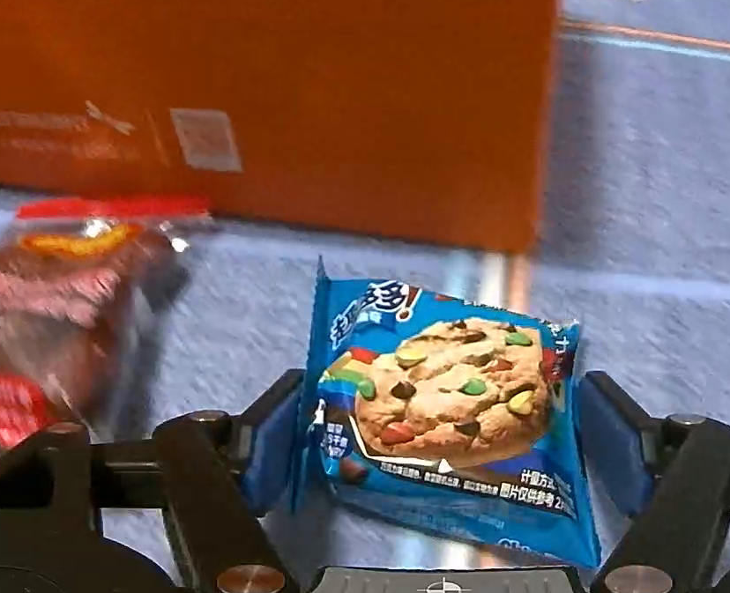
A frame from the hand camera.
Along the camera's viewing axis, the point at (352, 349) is 14 cm out.
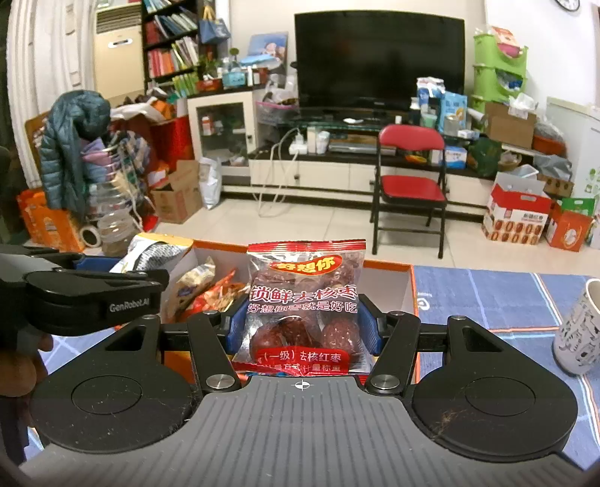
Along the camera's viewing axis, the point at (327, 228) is 137 cm out.
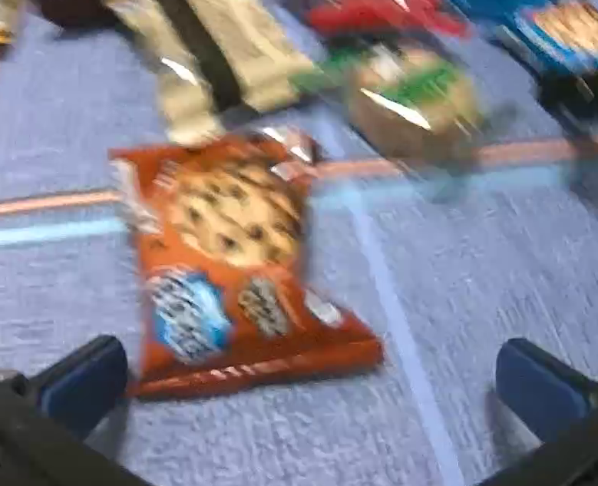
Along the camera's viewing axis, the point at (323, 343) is 15 cm out.
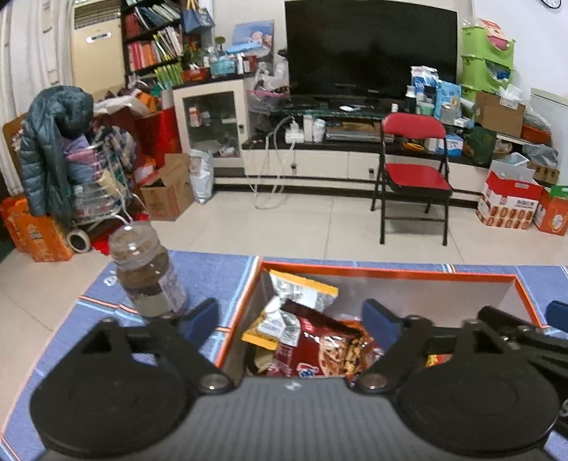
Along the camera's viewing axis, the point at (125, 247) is 28 cm out.
